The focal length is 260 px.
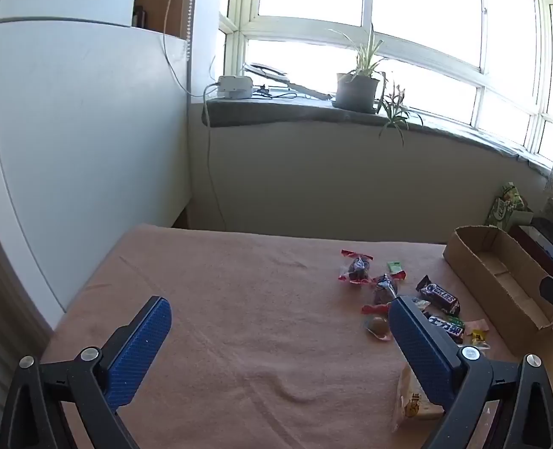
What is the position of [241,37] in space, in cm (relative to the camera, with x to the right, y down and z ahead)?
(-19.7, -103.7, 117.8)

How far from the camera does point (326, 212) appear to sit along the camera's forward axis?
859mm

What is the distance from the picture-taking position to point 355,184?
0.811m

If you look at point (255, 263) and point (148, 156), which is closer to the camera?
point (255, 263)

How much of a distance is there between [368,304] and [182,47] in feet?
2.598

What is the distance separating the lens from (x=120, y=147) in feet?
1.392

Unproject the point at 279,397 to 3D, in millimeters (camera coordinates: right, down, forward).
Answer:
(3, 178, 228)

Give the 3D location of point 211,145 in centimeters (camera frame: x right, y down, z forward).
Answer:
(-19.9, -24.2, 76.6)

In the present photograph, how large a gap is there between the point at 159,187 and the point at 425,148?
0.812m

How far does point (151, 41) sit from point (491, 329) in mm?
856

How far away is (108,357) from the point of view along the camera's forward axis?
0.207 ft

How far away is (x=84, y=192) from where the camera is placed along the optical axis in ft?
1.096

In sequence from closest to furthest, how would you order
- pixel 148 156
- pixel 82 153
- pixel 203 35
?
pixel 82 153 → pixel 148 156 → pixel 203 35

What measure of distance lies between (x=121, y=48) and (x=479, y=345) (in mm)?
766

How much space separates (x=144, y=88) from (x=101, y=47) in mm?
179

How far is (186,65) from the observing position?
2.162 feet

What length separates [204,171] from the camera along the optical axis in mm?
806

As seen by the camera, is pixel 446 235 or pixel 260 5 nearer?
pixel 446 235

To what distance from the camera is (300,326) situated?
1.045 feet

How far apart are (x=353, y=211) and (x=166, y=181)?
593 millimetres

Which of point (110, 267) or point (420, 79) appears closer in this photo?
point (110, 267)

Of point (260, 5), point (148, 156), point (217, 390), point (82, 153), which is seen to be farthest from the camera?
point (260, 5)

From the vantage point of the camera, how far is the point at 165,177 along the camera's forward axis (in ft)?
2.092
